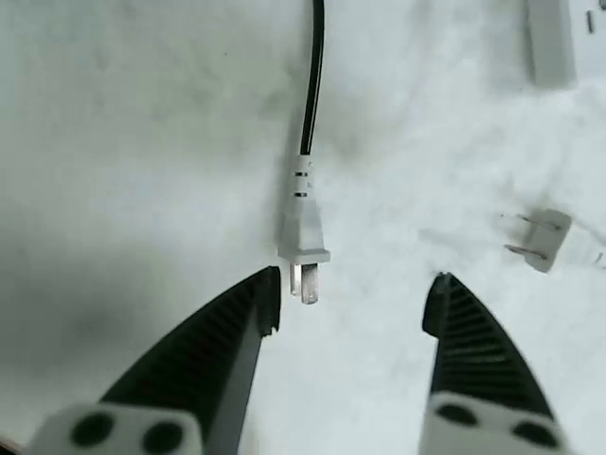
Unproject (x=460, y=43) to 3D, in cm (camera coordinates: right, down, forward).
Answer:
(5.7, -6.3, 15.3)

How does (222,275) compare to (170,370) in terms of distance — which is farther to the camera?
(222,275)

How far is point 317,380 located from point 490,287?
0.263ft

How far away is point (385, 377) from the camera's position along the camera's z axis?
0.182m

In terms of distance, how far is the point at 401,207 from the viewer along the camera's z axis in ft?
0.543

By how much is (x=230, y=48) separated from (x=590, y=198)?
0.147 metres

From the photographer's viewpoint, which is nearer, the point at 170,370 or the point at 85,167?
the point at 170,370

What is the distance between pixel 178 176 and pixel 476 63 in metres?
0.115

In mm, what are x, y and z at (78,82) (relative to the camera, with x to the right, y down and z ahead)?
(-77, -48, 151)

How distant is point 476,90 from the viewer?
15.7 cm

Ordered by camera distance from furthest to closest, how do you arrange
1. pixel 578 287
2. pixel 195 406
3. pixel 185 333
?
pixel 578 287 > pixel 185 333 > pixel 195 406

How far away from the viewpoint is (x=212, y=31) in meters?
0.149

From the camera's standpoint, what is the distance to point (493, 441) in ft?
0.232

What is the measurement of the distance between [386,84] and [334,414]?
136 millimetres

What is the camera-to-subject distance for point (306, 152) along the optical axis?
0.519ft

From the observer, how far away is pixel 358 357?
0.179 metres

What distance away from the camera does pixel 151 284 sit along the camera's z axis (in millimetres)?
169

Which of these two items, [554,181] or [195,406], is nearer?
[195,406]

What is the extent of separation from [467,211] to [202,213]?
10.2 centimetres

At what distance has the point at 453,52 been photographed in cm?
15.3

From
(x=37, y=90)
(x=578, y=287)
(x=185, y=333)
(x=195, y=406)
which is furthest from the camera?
(x=578, y=287)

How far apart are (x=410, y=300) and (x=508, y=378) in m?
0.090

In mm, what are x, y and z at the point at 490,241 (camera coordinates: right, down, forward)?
(76, 8, 170)
